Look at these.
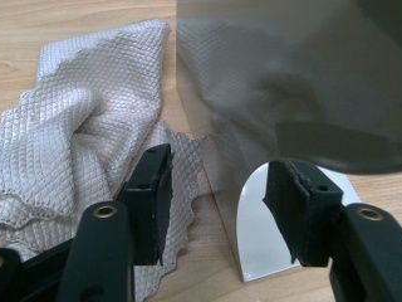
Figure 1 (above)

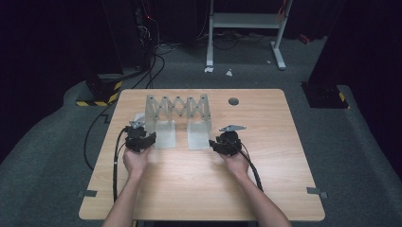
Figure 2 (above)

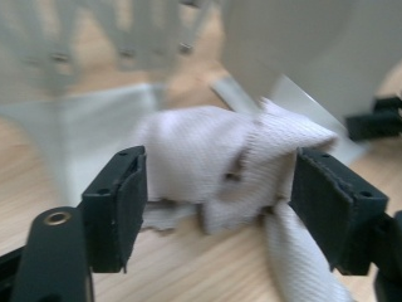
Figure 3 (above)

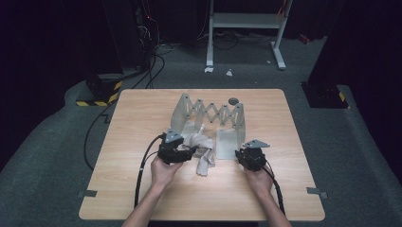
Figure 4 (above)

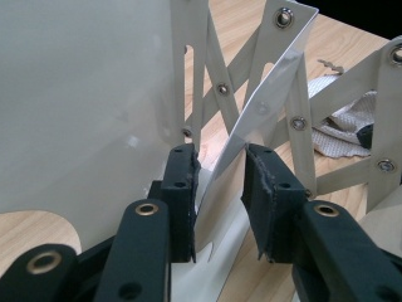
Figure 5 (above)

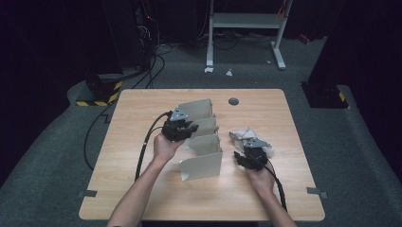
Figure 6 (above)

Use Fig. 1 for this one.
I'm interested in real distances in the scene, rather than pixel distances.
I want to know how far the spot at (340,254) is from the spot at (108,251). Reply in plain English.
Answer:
The estimated distance from the spot at (108,251) to the spot at (340,254) is 0.056 meters.
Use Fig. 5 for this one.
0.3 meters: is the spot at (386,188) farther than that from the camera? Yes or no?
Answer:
no
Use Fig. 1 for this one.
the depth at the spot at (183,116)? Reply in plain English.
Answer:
The distance from the camera to the spot at (183,116) is 0.186 meters.
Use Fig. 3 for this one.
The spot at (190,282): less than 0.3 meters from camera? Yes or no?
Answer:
yes
